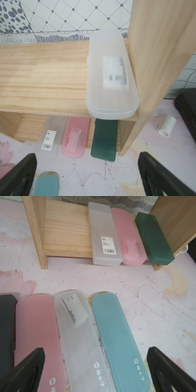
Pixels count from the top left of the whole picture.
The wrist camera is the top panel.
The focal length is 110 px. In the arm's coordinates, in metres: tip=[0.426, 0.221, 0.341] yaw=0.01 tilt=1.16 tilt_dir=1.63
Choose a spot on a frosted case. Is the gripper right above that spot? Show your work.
Frosted case: at (110, 81)
Going straight down, the gripper lands at: (99, 183)
Offset right in the image ~ 0.036 m
Offset up in the image ~ 0.103 m
Image right, in the arm's axes = (cos(yaw), sin(yaw)) = (cos(0.01), sin(0.01)) = (1.000, 0.010)
Image up, in the arm's axes = (-sin(yaw), cos(yaw)) = (-0.010, 1.000)
Move = offset right * image right + offset up * image up = 0.036 * (1.000, 0.010) + 0.103 * (-0.010, 1.000) = (0.035, 0.103) m
Target = tip + move = (0.426, 0.221) + (0.035, 0.103) = (0.461, 0.324) m
Length of the move = sqrt(0.035**2 + 0.103**2) = 0.109 m
Lined up (within 0.02 m)? 0.109 >= 0.02, so no
